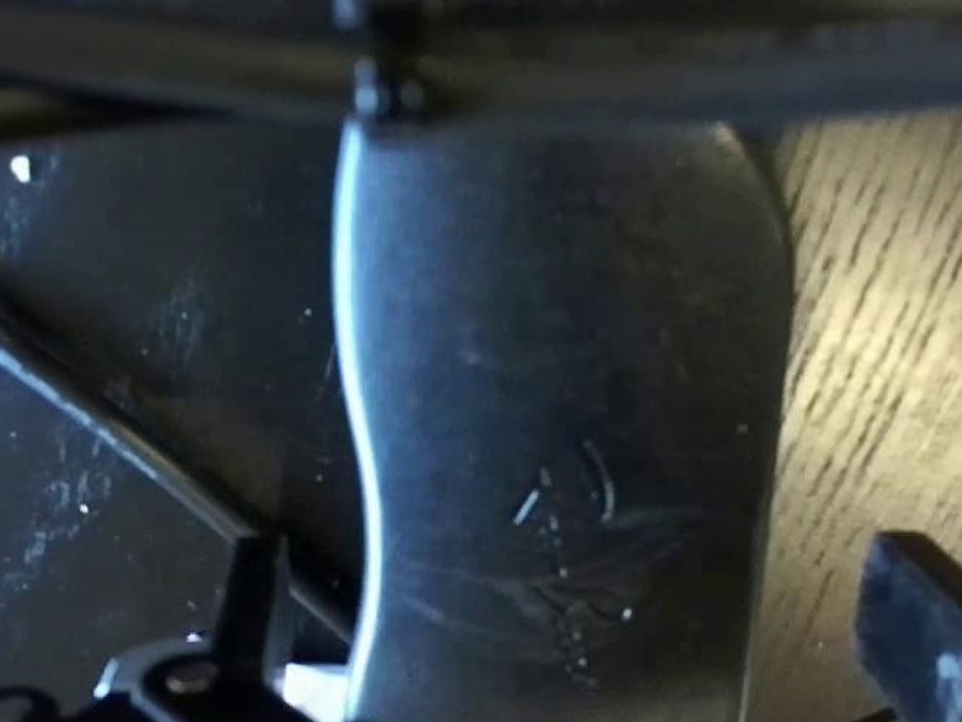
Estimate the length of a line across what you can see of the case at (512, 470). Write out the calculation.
Real size ~ 6.5 cm
Opposite edges: (361, 470), (773, 470)
Size in pixels = 773 - 361 = 412 px
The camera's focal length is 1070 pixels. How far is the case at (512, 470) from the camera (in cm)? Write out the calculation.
Distance = focal length * real size / size in pixels = 1070 * 6.5 / 412 = 16.9 cm
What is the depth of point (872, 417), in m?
0.208
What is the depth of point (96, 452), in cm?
22.0
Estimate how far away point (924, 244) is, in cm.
19.5
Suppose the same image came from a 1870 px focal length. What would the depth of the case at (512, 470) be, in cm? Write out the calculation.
Distance = focal length * real size / size in pixels = 1870 * 6.5 / 412 = 29.5 cm
